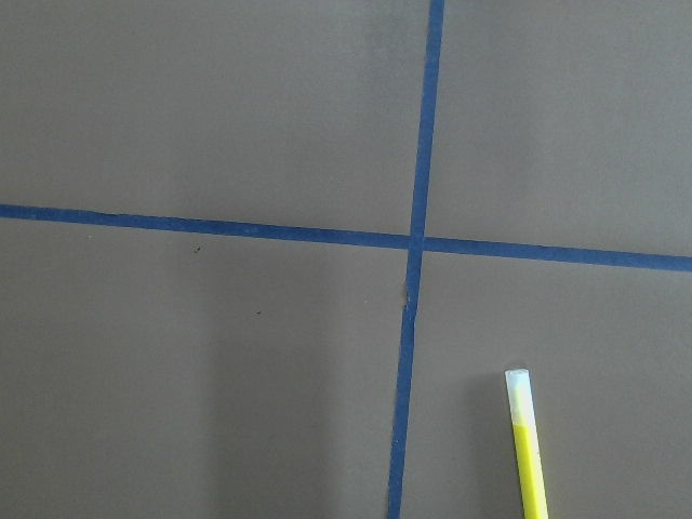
Q1. The yellow pen at 526,455 is how far from the camera?
Options: 21.5 in | 34.1 in | 13.6 in | 8.6 in
A1. 13.6 in

Q2. How far is the surface at 311,221 from me, looking through this camera?
Options: 14.3 in | 9.0 in
A2. 14.3 in

Q3. What is the distance between the camera and the surface at 170,490?
Options: 41.7 in | 24.7 in | 70.4 in | 14.6 in
A3. 14.6 in

Q4. At what distance from the camera does the surface at 411,345 appear?
Options: 14.1 in | 24.0 in
A4. 14.1 in

